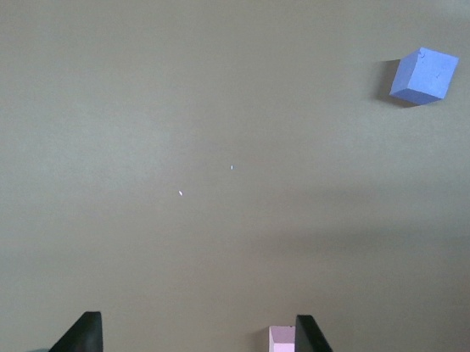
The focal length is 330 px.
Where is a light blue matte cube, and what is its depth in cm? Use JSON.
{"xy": [425, 72], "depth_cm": 49.3}
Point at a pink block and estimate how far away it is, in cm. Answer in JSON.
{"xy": [280, 335], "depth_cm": 58.4}
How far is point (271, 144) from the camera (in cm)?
56.9
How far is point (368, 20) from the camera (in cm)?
54.1
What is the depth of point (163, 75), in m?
0.559
